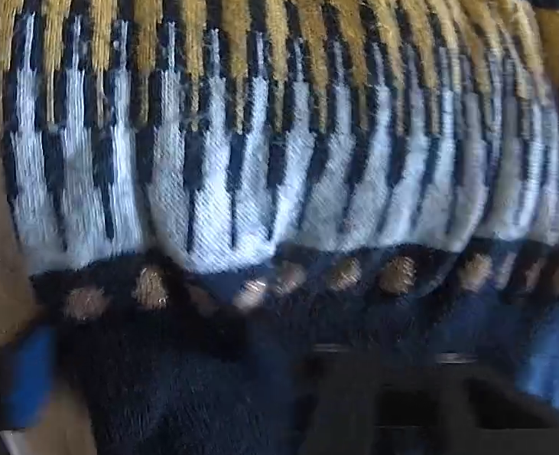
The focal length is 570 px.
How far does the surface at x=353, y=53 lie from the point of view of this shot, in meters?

0.149 m

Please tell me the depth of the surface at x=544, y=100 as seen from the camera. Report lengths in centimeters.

18.0 cm

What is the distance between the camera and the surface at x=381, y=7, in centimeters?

15.5 cm

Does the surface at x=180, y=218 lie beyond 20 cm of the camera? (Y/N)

N

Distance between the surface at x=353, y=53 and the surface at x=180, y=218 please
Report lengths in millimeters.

67 mm

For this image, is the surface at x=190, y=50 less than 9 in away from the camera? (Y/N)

Y

